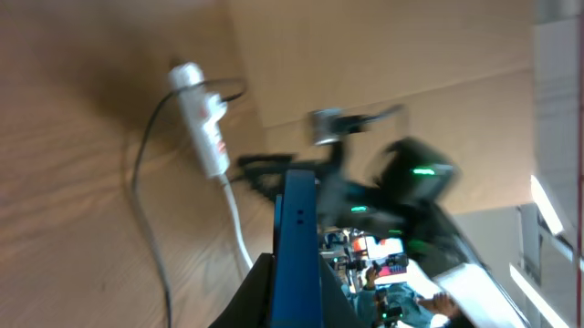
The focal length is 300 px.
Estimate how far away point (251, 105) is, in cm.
91.1
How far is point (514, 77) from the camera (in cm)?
78.8
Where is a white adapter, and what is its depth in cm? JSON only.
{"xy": [203, 108], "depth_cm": 51.3}
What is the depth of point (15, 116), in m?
0.260
